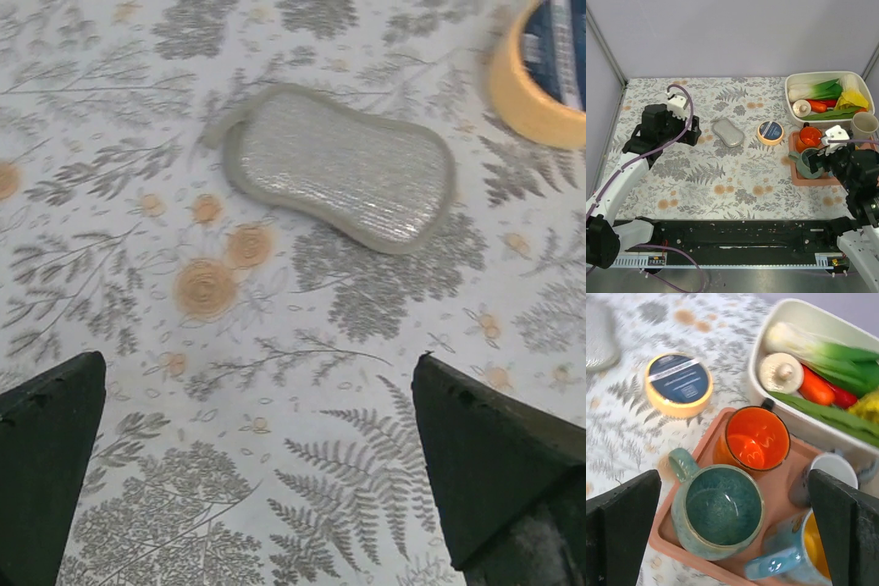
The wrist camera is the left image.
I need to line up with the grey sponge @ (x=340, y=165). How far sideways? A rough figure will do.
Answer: 0.05m right.
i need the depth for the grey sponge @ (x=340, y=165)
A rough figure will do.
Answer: 0.35m.
